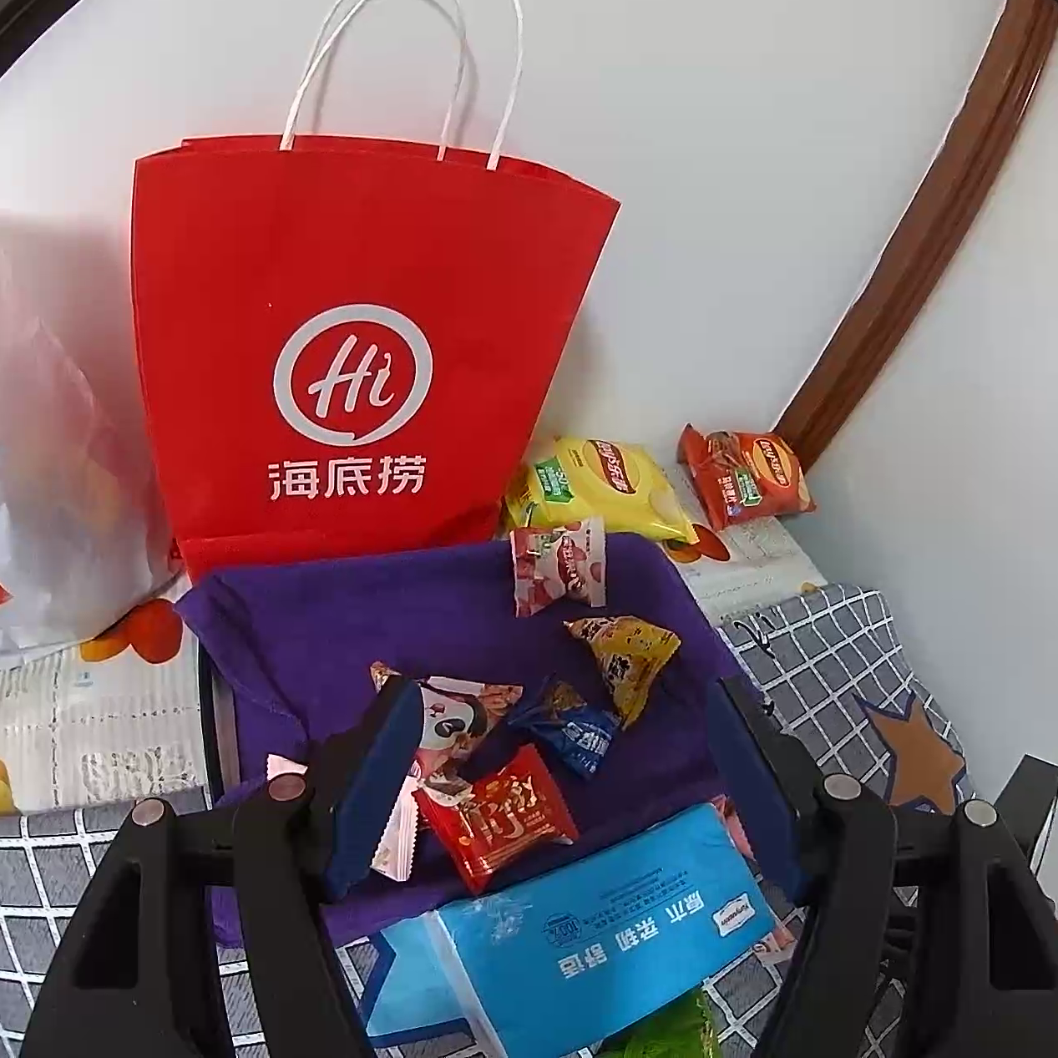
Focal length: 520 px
Q: Actual length of the blue packet seen at (579,731), please. Give it in cm.
A: Maybe 5.5 centimeters.
Q: In terms of depth, which comes first from the camera: the blue tissue pack or the blue packet seen at (579,731)?
A: Closer: the blue tissue pack
Q: what is distance of the red paper bag to the camera
Give it in cm.
A: The camera is 20.7 centimeters from the red paper bag.
